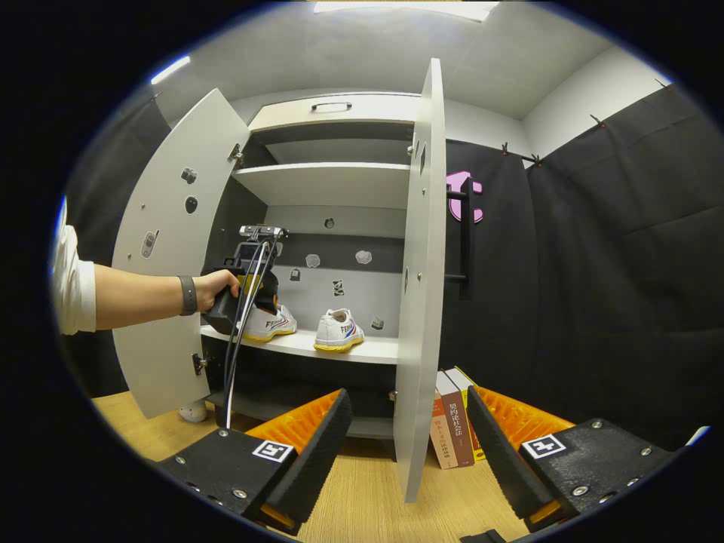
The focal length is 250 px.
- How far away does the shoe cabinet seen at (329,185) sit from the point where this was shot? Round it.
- 62 centimeters
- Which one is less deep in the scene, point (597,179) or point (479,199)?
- Point (597,179)
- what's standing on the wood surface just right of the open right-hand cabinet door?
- Those are thick books standing upright.
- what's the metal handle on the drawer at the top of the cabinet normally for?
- It's for pulling the drawer open and pushing it shut.
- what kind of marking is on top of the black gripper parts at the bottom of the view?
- black and white square fiducial tags
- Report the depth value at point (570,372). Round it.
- 56 centimeters
